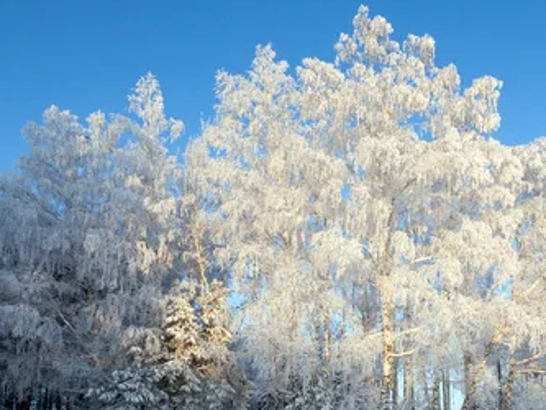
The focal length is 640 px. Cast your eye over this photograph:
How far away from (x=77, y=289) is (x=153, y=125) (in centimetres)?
662

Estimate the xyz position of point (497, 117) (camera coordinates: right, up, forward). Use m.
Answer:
(6.77, 2.66, 18.80)

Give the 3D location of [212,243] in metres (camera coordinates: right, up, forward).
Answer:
(-2.25, -1.45, 24.04)

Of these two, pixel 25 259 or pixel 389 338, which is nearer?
pixel 389 338

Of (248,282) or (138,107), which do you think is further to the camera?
(138,107)

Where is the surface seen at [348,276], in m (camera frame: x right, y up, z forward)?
(2.17, -2.04, 18.06)

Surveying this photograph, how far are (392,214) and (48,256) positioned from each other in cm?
1213

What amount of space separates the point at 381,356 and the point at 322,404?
2.95 metres

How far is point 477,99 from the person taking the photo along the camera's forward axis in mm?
18783

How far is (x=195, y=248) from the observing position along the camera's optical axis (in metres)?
23.9

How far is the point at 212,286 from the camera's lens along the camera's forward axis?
22.4 meters

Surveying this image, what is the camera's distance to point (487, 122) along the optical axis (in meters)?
18.8

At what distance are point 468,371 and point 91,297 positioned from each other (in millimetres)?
13418

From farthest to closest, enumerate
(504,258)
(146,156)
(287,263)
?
(146,156) > (287,263) > (504,258)

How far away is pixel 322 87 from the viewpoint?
19675 millimetres

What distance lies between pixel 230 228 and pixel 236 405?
649 centimetres

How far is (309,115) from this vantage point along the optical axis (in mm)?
20459

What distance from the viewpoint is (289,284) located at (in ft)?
61.2

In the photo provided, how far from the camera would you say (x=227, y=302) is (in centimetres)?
2203

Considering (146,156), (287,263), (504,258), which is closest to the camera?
(504,258)

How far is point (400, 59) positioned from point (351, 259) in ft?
22.4

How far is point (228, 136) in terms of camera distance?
859 inches

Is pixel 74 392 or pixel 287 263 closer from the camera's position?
pixel 287 263
